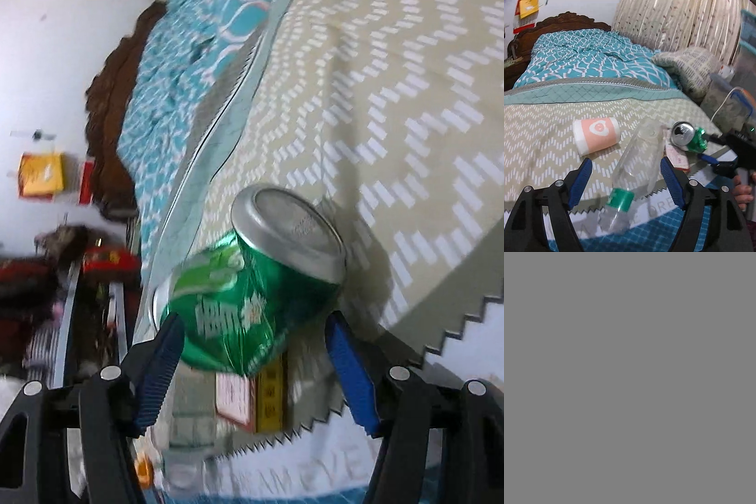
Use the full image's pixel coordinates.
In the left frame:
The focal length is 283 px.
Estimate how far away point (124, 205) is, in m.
2.06
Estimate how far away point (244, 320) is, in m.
0.11
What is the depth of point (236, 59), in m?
0.34
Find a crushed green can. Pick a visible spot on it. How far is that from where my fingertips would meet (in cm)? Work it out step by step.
Where the fingertips would meet: at (255, 329), depth ≈ 12.9 cm
Crushed green can: at (249, 287), depth ≈ 11.0 cm
Ahead = object depth - fingertip depth = 11.0 - 12.9 = -1.9 cm
Right of the fingertips ≈ -0.2 cm
Down from the fingertips ≈ -2.3 cm
Distance = √(ahead² + right² + down²) = √((-1.9)² + (-0.2)² + (-2.3)²) = 3.0 cm
